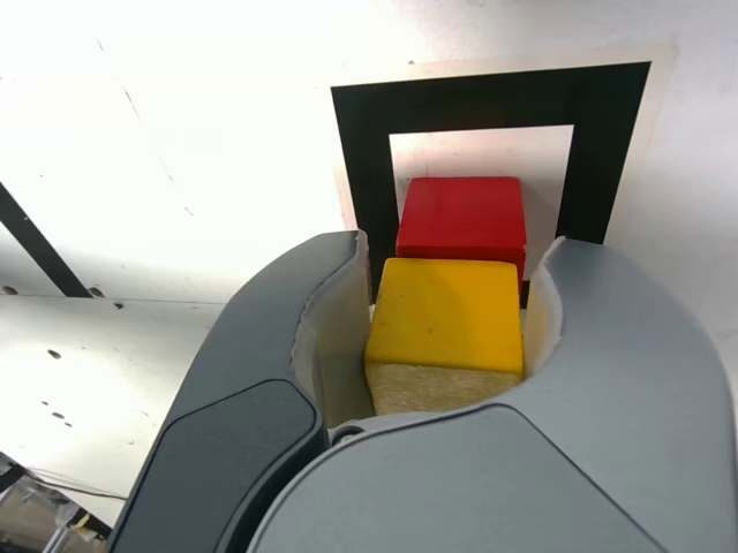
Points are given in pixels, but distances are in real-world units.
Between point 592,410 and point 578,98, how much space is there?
114mm

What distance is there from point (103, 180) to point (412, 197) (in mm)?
140

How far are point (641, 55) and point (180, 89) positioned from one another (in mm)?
151

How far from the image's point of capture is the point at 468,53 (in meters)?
0.137

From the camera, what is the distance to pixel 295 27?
0.140 m

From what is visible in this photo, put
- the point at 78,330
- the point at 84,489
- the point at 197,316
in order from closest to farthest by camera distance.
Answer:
the point at 197,316 < the point at 78,330 < the point at 84,489

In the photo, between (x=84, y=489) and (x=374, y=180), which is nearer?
(x=374, y=180)

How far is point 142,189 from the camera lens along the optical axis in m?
0.199

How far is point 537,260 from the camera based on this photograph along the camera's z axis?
186 mm

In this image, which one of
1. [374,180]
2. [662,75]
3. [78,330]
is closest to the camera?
[662,75]

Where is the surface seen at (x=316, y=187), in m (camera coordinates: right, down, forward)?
(-0.020, -0.036, 0.181)

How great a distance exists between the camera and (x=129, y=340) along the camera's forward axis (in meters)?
0.289

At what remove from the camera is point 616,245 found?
0.571ft

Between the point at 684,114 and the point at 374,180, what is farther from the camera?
the point at 374,180

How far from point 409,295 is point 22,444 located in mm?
552

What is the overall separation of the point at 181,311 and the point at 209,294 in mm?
29

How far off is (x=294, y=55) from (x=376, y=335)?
0.315ft

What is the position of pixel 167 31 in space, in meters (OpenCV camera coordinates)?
(-0.066, -0.082, 0.149)

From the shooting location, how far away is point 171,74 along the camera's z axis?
159 mm

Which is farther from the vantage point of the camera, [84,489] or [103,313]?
[84,489]

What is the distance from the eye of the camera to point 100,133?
0.182 metres

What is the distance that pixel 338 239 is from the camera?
4.33 inches

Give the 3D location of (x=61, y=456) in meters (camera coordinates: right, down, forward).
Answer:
(-0.333, 0.197, 0.488)
